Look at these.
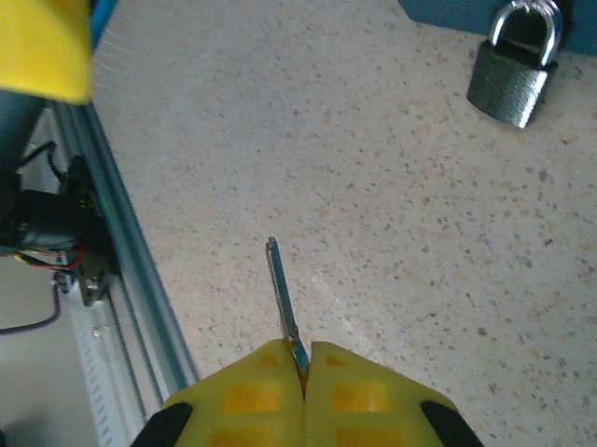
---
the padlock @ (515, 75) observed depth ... 0.145 m.
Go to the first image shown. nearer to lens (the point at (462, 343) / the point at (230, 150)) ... The point at (462, 343).
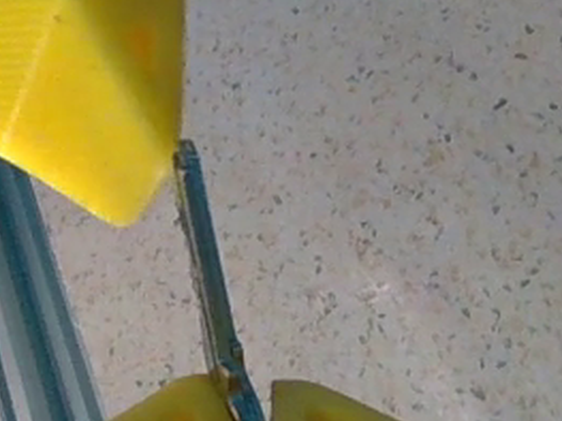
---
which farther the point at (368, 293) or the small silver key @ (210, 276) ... The point at (368, 293).
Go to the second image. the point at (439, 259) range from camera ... 0.239 m.
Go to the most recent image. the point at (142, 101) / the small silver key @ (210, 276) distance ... 0.021 m.
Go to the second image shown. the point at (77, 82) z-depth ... 0.089 m.
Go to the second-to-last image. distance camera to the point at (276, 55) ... 0.273 m.
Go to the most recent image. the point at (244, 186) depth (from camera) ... 0.291 m.
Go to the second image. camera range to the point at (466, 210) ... 0.235 m.
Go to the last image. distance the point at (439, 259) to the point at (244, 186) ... 0.080 m.
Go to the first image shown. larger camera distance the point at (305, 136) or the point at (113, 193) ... The point at (113, 193).
